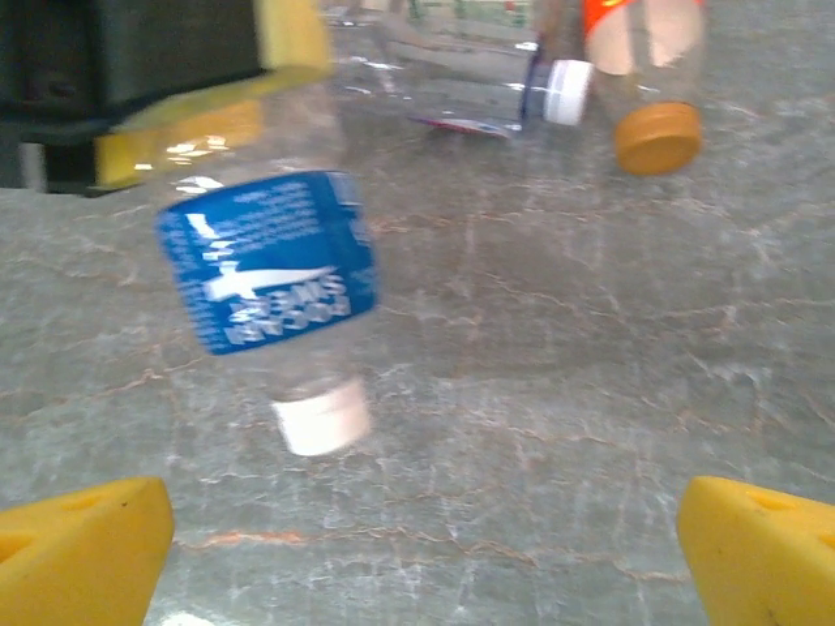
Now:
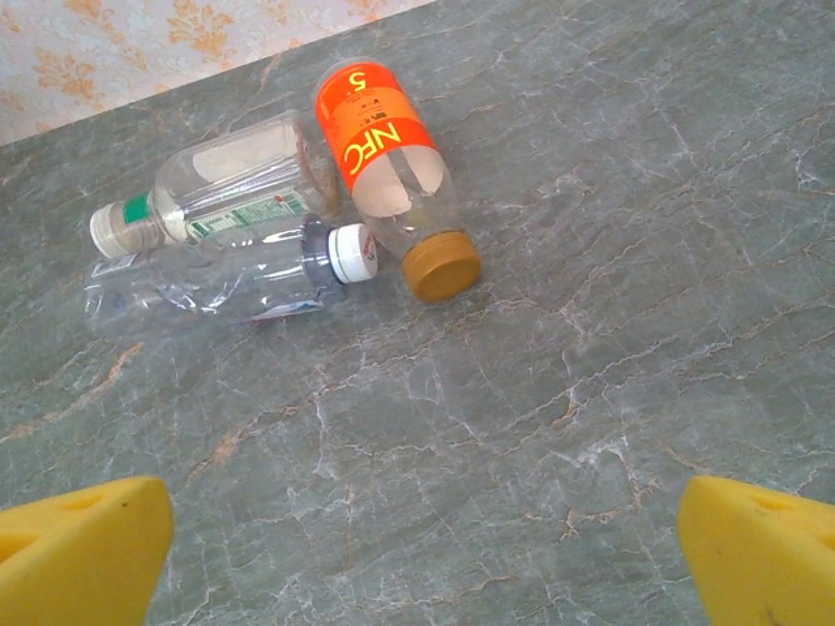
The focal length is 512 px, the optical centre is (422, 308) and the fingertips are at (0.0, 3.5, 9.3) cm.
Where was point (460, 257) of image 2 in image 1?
[689, 135]
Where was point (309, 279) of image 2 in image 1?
[517, 102]
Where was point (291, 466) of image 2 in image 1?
[427, 272]
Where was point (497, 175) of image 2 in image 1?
[737, 72]
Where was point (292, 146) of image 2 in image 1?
out of view
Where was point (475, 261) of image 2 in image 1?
[695, 147]
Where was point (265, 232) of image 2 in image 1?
[489, 35]
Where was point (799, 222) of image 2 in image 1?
out of view
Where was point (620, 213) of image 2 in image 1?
out of view
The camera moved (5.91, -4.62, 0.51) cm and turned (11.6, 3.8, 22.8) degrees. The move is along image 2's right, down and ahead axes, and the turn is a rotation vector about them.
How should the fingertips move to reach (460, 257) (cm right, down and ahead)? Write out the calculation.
Same point in image 1: (689, 135)
Lens distortion: small
With the camera's turn undone = (689, 135) rotated by (-11.6, -3.8, -22.8) degrees = (573, 171)
Shift in x = 573 - 460 = 113 px
Pixels from centre = 573 - 422 = 151 px
Depth = (focal length · move right - pixels from centre · move ahead) / shift = (512 · 5.91 - 151 · 0.51) / 113 = (3025.92 - 77.01) / 113 = 2948.91 / 113 = 26.1 cm
Right of the camera = (x - centre x) · depth / focal length = (460 - 422) · 26.1 / 512 = 1.9 cm
Down from the camera = (y - centre y) · depth / focal length = (257 - 308) · 26.1 / 512 = -2.6 cm
Offset = (right, down, depth) - fingertips = (1.9, -2.6, 26.1) - (0.0, 3.5, 9.3) = (1.9, -6.1, 16.8) cm
Between the fingers? no
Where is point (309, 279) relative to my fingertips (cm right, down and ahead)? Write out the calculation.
Same point in image 1: (517, 102)
Lens distortion: small
With the camera's turn undone = (517, 102) rotated by (-11.6, -3.8, -22.8) degrees = (417, 201)
Shift in x = 417 - 309 = 108 px
Pixels from centre = 417 - 422 = -5 px
Depth = (focal length · move right - pixels from centre · move ahead) / shift = (512 · 5.91 - (-5) · 0.51) / 108 = (3025.92 - (-2.55)) / 108 = 3028.47 / 108 = 28.0 cm
Right of the camera = (x - centre x) · depth / focal length = (309 - 422) · 28.0 / 512 = -6.2 cm
Down from the camera = (y - centre y) · depth / focal length = (279 - 308) · 28.0 / 512 = -1.6 cm
Offset = (right, down, depth) - fingertips = (-6.2, -1.6, 28.0) - (0.0, 3.5, 9.3) = (-6.2, -5.1, 18.7) cm
Between the fingers? no
